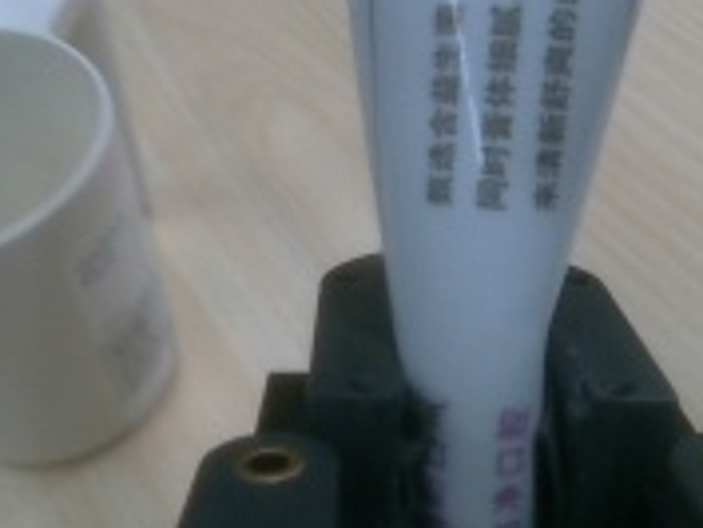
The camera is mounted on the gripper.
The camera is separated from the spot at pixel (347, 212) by 30.5 cm.
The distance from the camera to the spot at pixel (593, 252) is 29.2 cm.
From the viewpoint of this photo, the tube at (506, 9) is 6.4 cm away.
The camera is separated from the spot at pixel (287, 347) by 27.1 cm.
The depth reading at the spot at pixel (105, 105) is 19.6 cm.
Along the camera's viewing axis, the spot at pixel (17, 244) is 17.4 cm out.
